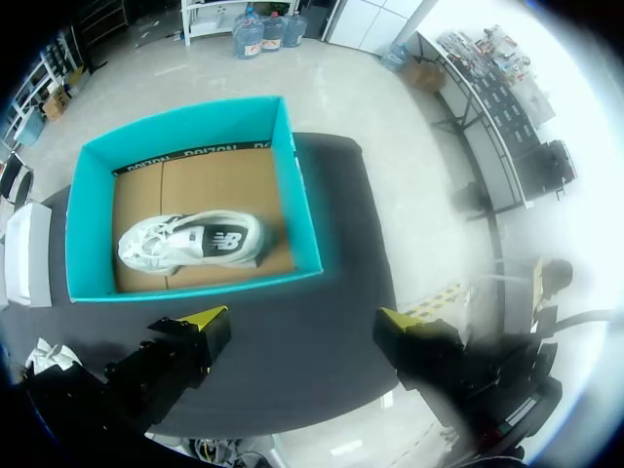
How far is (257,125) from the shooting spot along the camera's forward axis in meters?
0.341

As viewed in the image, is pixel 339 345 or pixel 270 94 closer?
pixel 339 345

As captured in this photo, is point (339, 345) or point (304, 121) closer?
point (339, 345)

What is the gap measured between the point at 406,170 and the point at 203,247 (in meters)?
1.694

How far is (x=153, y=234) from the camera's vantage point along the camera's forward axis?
0.262 m

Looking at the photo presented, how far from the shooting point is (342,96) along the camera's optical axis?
1.532 m

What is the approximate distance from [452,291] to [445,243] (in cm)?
44.6

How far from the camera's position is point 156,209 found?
0.339m

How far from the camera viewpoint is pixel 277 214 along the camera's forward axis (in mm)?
398

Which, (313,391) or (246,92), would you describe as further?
(246,92)

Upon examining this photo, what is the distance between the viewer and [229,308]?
1.145 feet

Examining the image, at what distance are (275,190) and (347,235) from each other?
6.95 inches

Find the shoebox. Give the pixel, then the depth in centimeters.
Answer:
(297, 195), 28.4 centimeters

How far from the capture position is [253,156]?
40.6cm

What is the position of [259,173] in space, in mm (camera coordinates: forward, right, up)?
(404, -94, 128)

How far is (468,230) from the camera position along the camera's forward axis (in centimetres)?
163.1

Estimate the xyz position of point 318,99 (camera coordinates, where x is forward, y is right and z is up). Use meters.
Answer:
(1.456, 0.106, 1.131)

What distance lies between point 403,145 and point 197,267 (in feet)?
6.077
